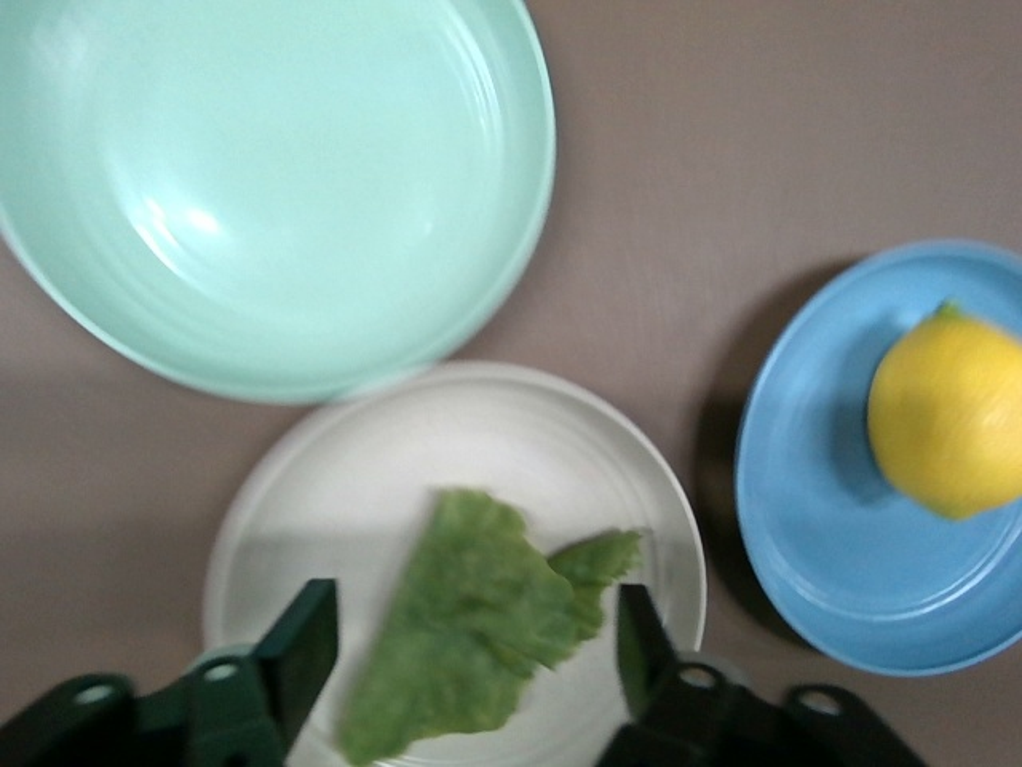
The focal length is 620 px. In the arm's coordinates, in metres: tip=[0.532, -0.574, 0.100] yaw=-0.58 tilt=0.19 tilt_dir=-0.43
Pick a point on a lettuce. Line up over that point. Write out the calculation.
Lettuce: at (455, 641)
Where the gripper would land: (450, 530)
Gap right in the picture ~ 0.000 m
Gap up in the picture ~ -0.044 m
Picture right, in the arm's axes = (cos(yaw), sin(yaw)) = (cos(-0.58), sin(-0.58)) = (0.836, -0.548)
Picture up, in the arm's axes = (-sin(yaw), cos(yaw)) = (0.548, 0.836)
Move = gap right * picture right + gap up * picture up = 0.000 * (0.836, -0.548) + (-0.044) * (0.548, 0.836) = (-0.024, -0.037) m
Goal = tip + move = (0.532, -0.574) + (-0.024, -0.037) = (0.508, -0.611) m
Distance to move = sqrt((-0.024)**2 + (-0.037)**2) = 0.044 m
Already lined up (within 0.02 m)? 0.044 >= 0.02, so no
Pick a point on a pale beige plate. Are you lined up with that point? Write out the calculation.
Pale beige plate: at (369, 481)
Where the gripper would land: (450, 530)
Gap right in the picture ~ -0.032 m
Gap up in the picture ~ 0.021 m
Picture right, in the arm's axes = (cos(yaw), sin(yaw)) = (cos(-0.58), sin(-0.58)) = (0.836, -0.548)
Picture up, in the arm's axes = (-sin(yaw), cos(yaw)) = (0.548, 0.836)
Move = gap right * picture right + gap up * picture up = -0.032 * (0.836, -0.548) + 0.021 * (0.548, 0.836) = (-0.015, 0.035) m
Goal = tip + move = (0.532, -0.574) + (-0.015, 0.035) = (0.517, -0.539) m
Distance to move = sqrt((-0.015)**2 + 0.035**2) = 0.038 m
Lined up (within 0.02 m)? 0.038 >= 0.02, so no
